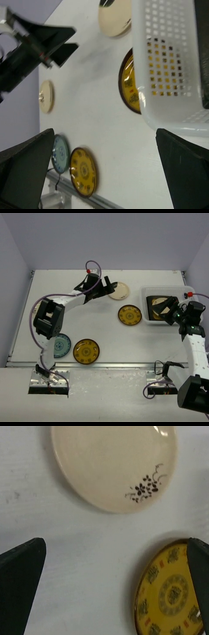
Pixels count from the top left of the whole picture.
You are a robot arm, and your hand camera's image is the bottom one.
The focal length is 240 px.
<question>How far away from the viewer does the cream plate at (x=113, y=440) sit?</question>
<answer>0.247 metres or so.</answer>
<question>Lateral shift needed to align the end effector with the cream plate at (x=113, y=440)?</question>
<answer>Best guess: 0.005 metres to the left.</answer>
